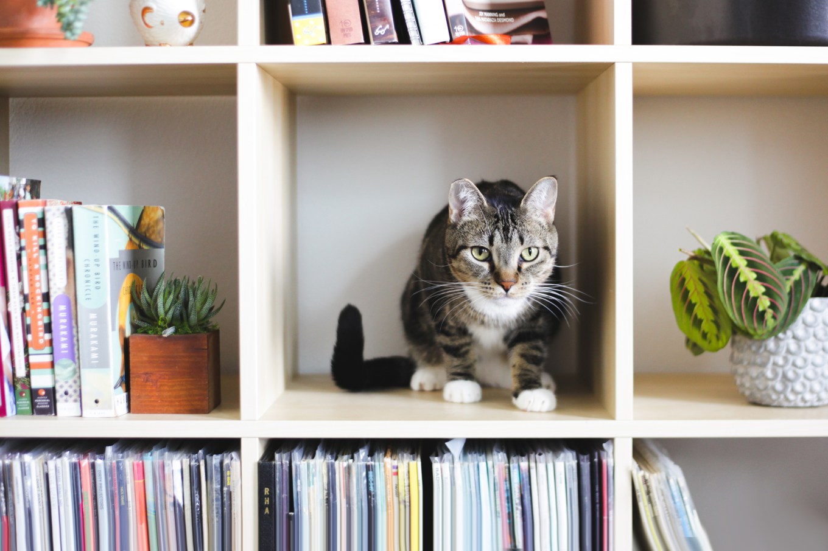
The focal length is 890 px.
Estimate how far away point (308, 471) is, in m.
0.830
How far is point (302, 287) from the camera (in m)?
1.061
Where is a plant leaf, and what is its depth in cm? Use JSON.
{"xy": [749, 284], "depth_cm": 81.6}
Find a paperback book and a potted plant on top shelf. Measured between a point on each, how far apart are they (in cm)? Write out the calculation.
Paperback book: pixel (108, 293), depth: about 83.7 cm
Potted plant on top shelf: pixel (174, 348), depth: about 84.7 cm
Offset across the image: about 7.8 cm
Depth offset = 84.7 - 83.7 = 1.0 cm
Total distance = sqrt(offset across the image^2 + depth offset^2) = sqrt(7.8^2 + 1.0^2) = 7.9 cm
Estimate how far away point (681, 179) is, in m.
1.049
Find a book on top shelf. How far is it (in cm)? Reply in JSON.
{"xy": [37, 302], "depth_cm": 83.8}
